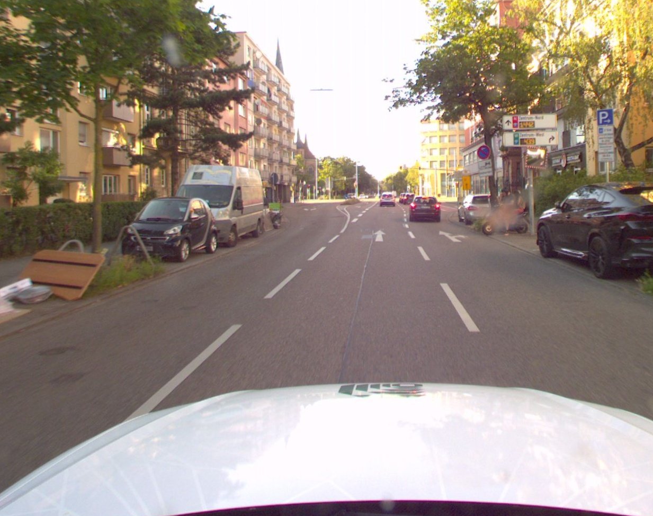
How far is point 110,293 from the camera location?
8887 mm

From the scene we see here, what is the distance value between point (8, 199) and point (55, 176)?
6.43 ft

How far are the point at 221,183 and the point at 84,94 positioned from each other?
620cm

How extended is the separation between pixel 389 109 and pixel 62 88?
15.2m

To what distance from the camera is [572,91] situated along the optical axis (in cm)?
1866

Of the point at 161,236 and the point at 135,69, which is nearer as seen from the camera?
the point at 135,69

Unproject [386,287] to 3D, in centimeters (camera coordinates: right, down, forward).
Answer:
(98, 44, 821)

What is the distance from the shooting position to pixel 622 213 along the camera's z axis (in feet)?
26.2

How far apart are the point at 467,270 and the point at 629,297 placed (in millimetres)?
3174

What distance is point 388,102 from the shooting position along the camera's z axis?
20984mm

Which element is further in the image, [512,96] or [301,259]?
[512,96]

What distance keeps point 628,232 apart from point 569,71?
1266 cm

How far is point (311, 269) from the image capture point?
34.2ft

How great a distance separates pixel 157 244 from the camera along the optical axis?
495 inches

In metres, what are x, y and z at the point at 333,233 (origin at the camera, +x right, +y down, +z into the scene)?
(0.37, -0.96, 19.97)

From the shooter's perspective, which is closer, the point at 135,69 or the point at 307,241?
the point at 135,69

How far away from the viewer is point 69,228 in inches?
624

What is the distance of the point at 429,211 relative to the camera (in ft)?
88.8

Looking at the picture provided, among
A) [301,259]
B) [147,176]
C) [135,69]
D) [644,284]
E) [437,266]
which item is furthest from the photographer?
[147,176]

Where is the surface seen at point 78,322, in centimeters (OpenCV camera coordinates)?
(-319, 78, 721)

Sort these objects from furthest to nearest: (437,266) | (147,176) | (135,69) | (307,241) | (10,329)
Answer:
(147,176)
(307,241)
(437,266)
(135,69)
(10,329)

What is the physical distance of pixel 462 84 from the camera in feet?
55.1

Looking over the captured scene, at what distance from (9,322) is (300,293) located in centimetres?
376
